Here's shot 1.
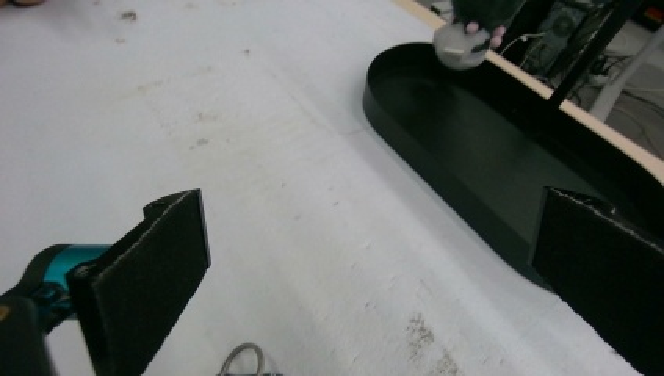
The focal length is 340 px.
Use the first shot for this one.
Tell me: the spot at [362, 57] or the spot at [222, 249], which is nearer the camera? The spot at [222, 249].
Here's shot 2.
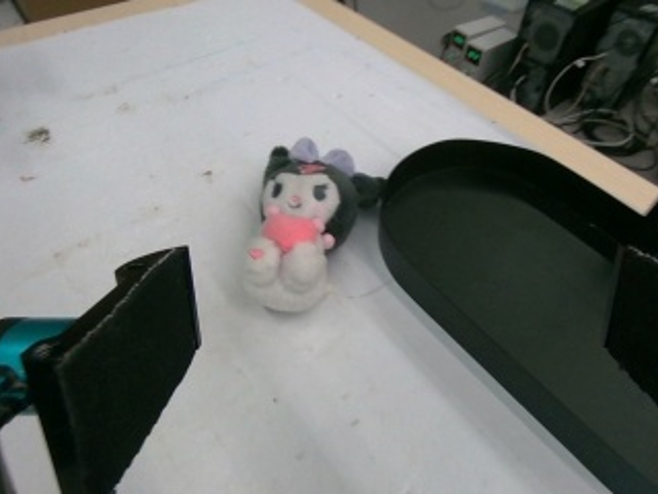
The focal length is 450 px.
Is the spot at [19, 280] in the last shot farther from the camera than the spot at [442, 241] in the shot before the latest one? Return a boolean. True
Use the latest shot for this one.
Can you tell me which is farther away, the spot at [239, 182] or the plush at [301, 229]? The spot at [239, 182].
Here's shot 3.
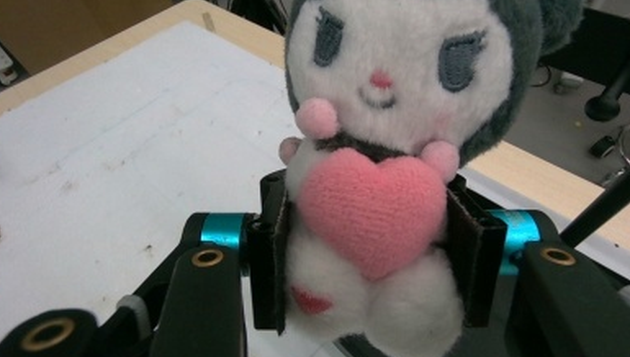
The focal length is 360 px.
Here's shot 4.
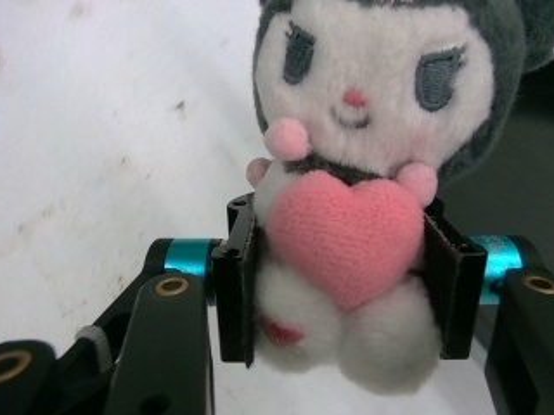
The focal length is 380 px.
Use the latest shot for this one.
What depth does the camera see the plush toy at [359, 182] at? 8.2 cm.
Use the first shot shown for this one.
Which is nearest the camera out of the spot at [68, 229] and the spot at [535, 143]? The spot at [68, 229].
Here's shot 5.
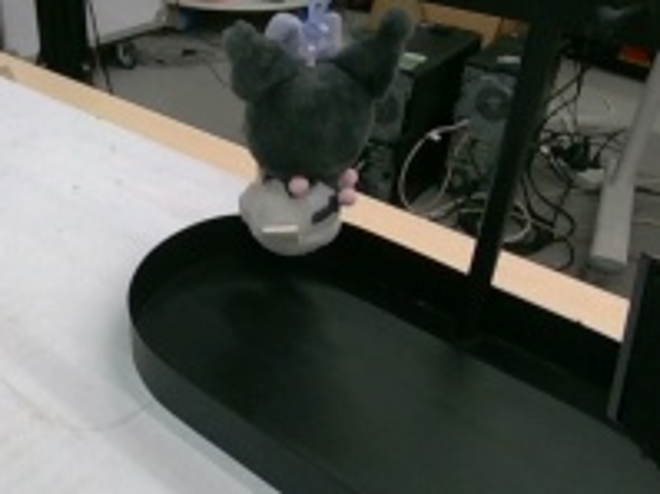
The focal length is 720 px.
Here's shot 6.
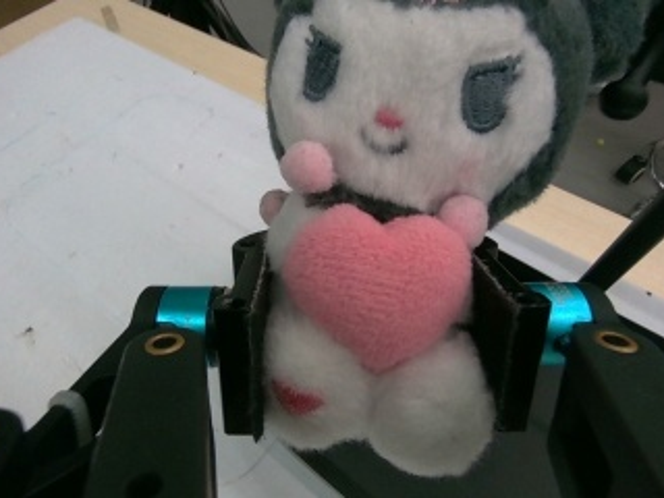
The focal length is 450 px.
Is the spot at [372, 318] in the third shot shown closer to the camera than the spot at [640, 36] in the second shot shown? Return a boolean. True
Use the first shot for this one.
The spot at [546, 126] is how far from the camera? 33.4 cm.
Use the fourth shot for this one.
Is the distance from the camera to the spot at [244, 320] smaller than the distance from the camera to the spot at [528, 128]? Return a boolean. True
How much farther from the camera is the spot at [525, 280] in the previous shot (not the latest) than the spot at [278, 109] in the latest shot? 40.2 cm.
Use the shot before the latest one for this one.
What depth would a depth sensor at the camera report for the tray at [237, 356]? 36.2 cm.
